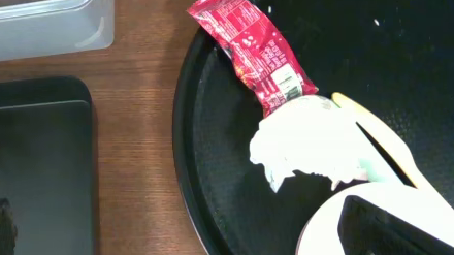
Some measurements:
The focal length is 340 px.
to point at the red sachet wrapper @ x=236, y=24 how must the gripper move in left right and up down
Needs 4.7 centimetres to the right and 0.4 centimetres up to point at the red sachet wrapper.
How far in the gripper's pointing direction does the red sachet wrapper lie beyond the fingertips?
The red sachet wrapper is 20.3 centimetres ahead.
